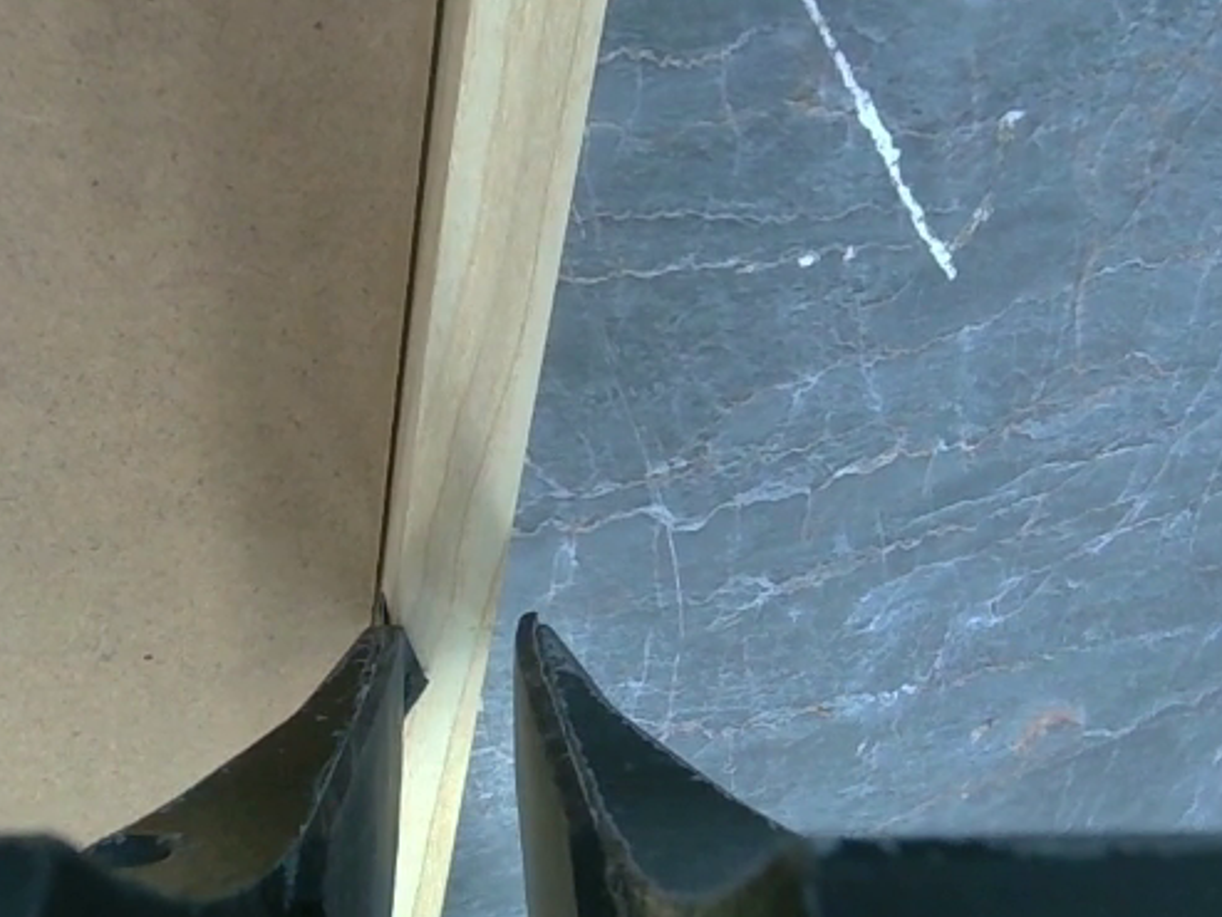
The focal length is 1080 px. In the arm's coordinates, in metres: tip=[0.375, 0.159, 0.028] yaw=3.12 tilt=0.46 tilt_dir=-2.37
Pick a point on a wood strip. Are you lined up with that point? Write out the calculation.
Wood strip: pixel (524, 1)
Going straight down, the gripper lands at: (440, 611)
Offset right in the image ≈ 0.011 m
Offset up in the image ≈ 0.080 m
Image right, in the arm's axes = (cos(yaw), sin(yaw)) = (cos(3.12), sin(3.12)) = (-1.000, 0.022)
Image up, in the arm's axes = (-sin(yaw), cos(yaw)) = (-0.022, -1.000)
Move = offset right × image right + offset up × image up = 0.011 × (-1.000, 0.022) + 0.080 × (-0.022, -1.000) = (-0.013, -0.080) m
Target = tip + move = (0.375, 0.159) + (-0.013, -0.080) = (0.362, 0.079) m
Length of the move = √((-0.013)² + (-0.080)²) = 0.081 m
Lined up (within 0.02 m)? 0.081 ≥ 0.02, so no
